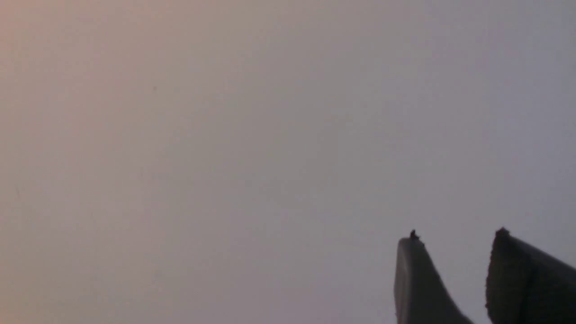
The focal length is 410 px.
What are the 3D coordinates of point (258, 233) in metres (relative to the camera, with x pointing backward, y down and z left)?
(-0.574, 0.091, 0.054)

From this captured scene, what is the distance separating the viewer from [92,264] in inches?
23.97

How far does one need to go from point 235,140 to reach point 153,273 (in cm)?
23.2

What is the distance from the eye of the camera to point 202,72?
56.4 centimetres

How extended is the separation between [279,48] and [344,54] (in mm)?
86

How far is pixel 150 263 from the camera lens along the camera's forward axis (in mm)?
598

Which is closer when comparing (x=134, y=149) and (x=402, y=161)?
(x=402, y=161)

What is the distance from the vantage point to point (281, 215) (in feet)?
1.861

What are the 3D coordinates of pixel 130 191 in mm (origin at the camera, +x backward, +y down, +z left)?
(-593, 31, 240)

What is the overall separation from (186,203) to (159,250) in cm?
8.2

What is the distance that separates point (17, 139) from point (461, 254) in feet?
2.142

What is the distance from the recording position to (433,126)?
1.743 feet

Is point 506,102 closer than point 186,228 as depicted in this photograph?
Yes

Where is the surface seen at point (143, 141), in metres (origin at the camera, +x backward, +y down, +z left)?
(-0.583, -0.040, 0.218)

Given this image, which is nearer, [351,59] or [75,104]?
[351,59]

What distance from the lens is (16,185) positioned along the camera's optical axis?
2.012ft

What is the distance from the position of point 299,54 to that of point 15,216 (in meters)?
0.489

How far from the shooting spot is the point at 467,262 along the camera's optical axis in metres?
0.538

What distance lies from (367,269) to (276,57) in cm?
31.2

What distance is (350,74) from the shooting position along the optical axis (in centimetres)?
53.9

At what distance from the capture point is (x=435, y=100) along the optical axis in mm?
528
